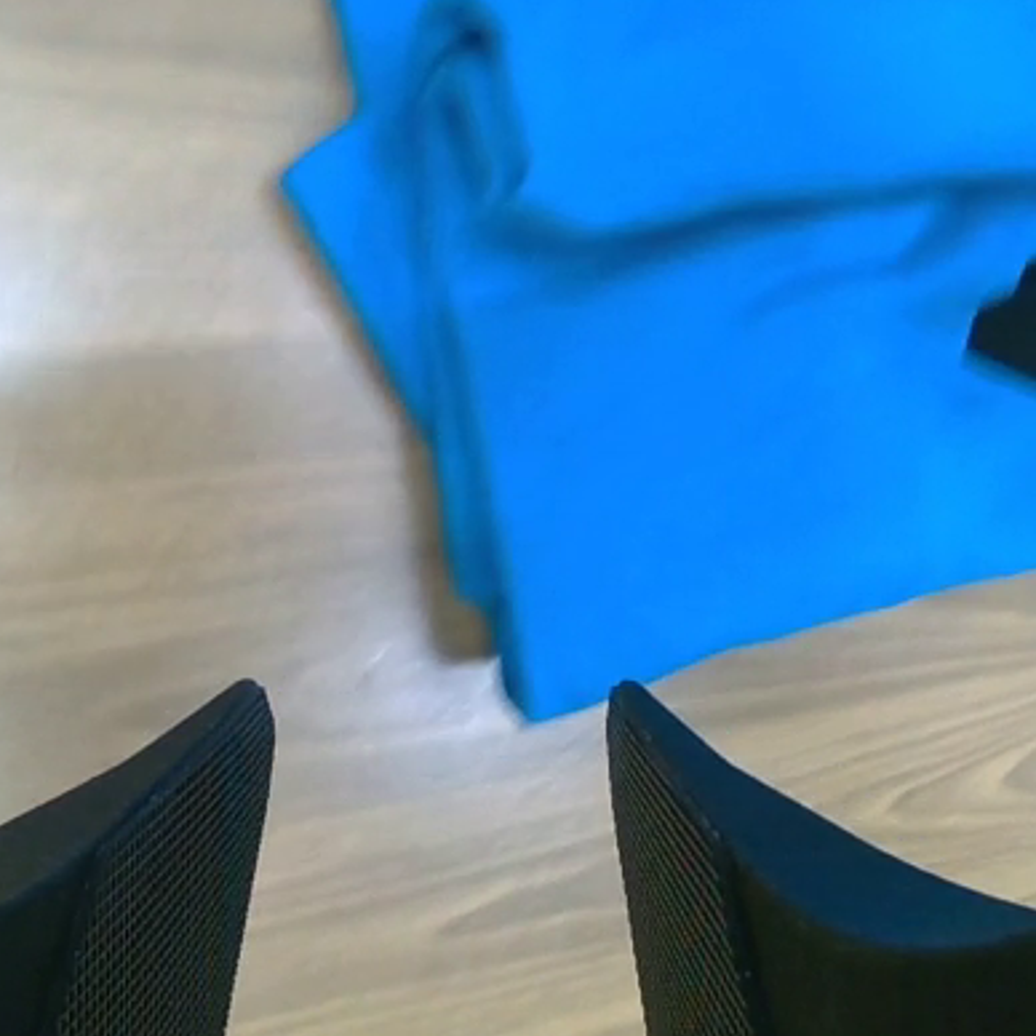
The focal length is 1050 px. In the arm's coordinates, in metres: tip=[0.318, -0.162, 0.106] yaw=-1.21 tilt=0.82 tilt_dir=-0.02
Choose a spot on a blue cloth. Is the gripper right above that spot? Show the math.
Blue cloth: pixel (668, 204)
Where the gripper would land: (298, 596)
Error right in the picture ≈ 0.066 m
Error up in the picture ≈ 0.081 m
Picture right, in the arm's axes = (cos(yaw), sin(yaw)) = (cos(-1.21), sin(-1.21)) = (0.353, -0.936)
Picture up, in the arm's axes = (-sin(yaw), cos(yaw)) = (0.936, 0.353)
Move = error right · picture right + error up · picture up = 0.066 · (0.353, -0.936) + 0.081 · (0.936, 0.353) = (0.099, -0.033) m
Target = tip + move = (0.318, -0.162) + (0.099, -0.033) = (0.417, -0.195) m
Length of the move = √(0.099² + (-0.033)²) = 0.104 m
Lined up (within 0.02 m)? 0.104 ≥ 0.02, so no
